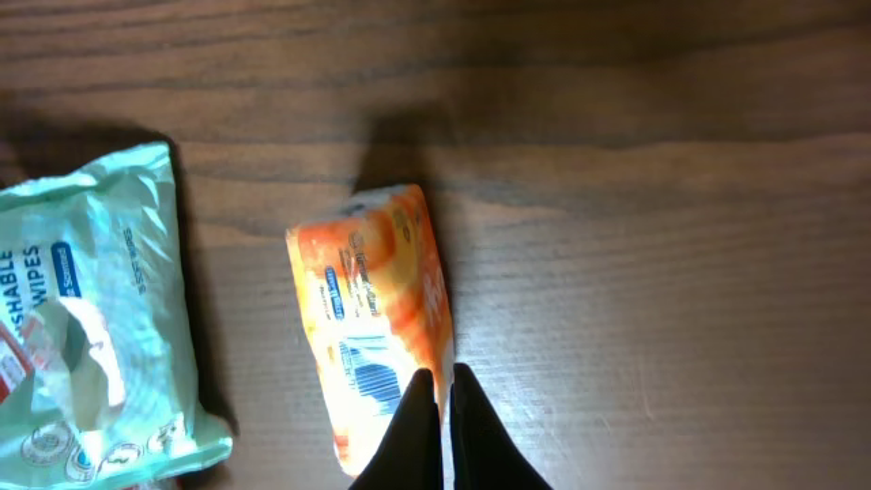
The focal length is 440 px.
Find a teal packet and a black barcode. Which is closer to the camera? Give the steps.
Teal packet: pixel (106, 428), depth ≈ 14.4 cm
Black barcode: pixel (370, 374), depth ≈ 11.4 cm
Depths: 11.4 < 14.4
Closer to the camera: black barcode
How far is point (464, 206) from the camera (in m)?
0.153
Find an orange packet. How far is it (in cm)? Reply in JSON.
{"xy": [364, 253], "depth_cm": 10.7}
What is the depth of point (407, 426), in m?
0.068
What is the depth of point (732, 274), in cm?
14.8
